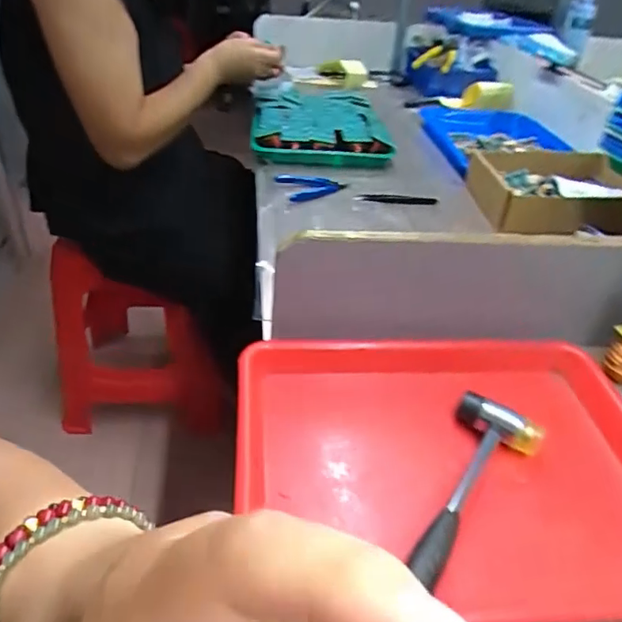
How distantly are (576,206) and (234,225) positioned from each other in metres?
0.519

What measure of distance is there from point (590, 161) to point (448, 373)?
56.0cm

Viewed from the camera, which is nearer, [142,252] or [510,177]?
[510,177]

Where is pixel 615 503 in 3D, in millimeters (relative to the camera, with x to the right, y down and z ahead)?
(232, 147, 392)

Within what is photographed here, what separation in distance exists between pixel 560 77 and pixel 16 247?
5.660 ft

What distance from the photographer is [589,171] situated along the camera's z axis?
844 mm

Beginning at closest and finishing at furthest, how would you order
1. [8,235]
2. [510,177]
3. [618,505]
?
[618,505] < [510,177] < [8,235]

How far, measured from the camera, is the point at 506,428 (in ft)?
1.354

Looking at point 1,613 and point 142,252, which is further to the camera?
point 142,252

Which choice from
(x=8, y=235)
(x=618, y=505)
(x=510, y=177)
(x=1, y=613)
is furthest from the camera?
(x=8, y=235)

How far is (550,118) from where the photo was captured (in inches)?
45.92

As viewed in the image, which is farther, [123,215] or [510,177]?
[123,215]

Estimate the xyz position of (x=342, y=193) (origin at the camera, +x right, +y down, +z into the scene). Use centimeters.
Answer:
(4.7, -17.8, 77.8)

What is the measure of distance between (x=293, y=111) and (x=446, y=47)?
1.716ft

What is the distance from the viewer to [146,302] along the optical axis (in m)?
1.392

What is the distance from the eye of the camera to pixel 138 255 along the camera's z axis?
3.327 feet

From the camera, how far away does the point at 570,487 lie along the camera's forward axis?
0.406 metres

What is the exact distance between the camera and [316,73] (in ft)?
4.220

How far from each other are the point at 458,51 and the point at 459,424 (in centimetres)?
107.8

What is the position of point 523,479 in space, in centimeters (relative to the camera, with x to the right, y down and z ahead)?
(17.3, 13.7, 41.7)

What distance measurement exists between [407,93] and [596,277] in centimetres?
95.9

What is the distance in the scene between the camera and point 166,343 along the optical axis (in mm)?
1488

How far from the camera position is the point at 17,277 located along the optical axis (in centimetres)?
178.3
